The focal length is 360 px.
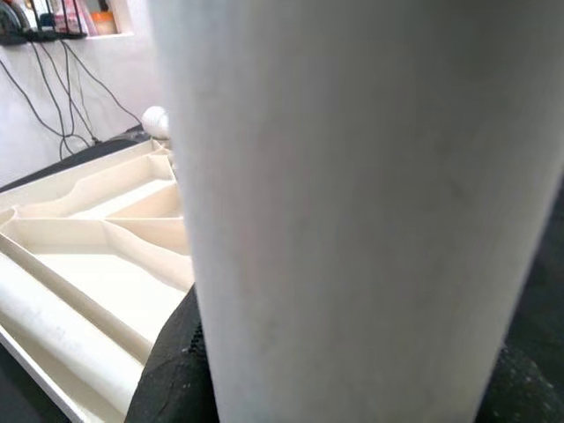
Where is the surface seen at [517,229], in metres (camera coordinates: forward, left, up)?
(0.050, -0.033, -0.003)

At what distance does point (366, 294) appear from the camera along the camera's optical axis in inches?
2.01

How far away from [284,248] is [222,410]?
0.04 m

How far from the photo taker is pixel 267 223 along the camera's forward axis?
0.05m

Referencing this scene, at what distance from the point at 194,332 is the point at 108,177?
43.1 centimetres

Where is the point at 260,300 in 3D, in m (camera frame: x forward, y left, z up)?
(0.054, 0.003, -0.014)

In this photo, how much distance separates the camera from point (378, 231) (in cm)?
4.7

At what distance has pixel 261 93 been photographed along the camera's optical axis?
0.137ft

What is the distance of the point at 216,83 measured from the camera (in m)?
0.04

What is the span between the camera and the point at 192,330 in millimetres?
68

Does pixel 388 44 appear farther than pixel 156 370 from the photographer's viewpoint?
No

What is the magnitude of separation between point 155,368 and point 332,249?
0.04 meters

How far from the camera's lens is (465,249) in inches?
1.92

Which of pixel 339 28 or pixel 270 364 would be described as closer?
pixel 339 28

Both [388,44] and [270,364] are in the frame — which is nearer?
[388,44]

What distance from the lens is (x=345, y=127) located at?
42mm

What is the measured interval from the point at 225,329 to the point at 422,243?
1.38 inches

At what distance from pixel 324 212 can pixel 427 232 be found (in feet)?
0.05

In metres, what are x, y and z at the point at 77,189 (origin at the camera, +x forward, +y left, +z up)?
(0.424, 0.242, 0.023)

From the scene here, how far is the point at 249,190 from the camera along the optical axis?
4.7 cm
